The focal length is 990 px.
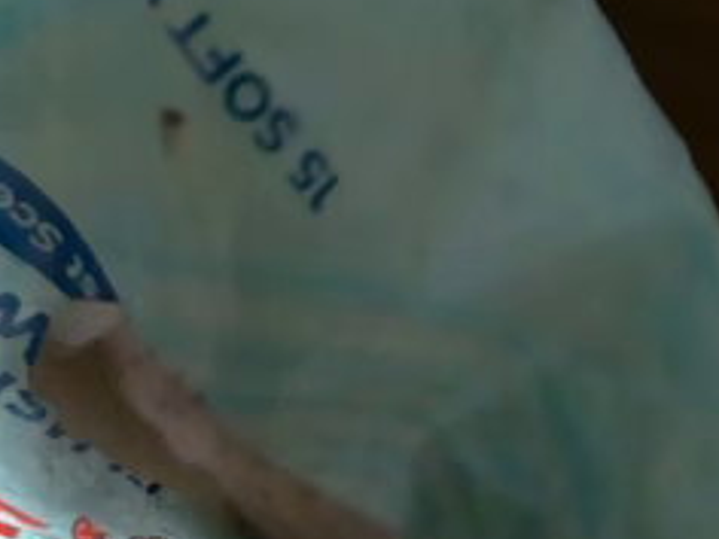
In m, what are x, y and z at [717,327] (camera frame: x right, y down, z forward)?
(0.032, 0.005, 0.091)

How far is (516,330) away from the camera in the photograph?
0.09 meters

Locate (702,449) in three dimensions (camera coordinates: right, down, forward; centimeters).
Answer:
(3.2, 1.7, 9.4)

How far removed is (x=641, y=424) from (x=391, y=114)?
0.04 metres

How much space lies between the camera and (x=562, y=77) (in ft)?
0.27

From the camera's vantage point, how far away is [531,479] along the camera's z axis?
94 millimetres

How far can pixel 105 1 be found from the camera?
7.5 cm

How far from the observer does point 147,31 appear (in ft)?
0.25

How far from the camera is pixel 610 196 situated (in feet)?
0.28

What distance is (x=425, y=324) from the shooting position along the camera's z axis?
3.44 inches

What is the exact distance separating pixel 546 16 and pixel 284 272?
3.0 cm

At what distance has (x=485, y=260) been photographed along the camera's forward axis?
0.09m

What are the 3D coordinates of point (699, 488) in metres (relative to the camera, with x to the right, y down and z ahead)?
(0.032, 0.021, 0.095)

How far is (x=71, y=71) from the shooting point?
0.08 m

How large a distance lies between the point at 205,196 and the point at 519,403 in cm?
3.4

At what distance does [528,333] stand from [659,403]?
0.57 inches

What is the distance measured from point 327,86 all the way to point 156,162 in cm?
1.5
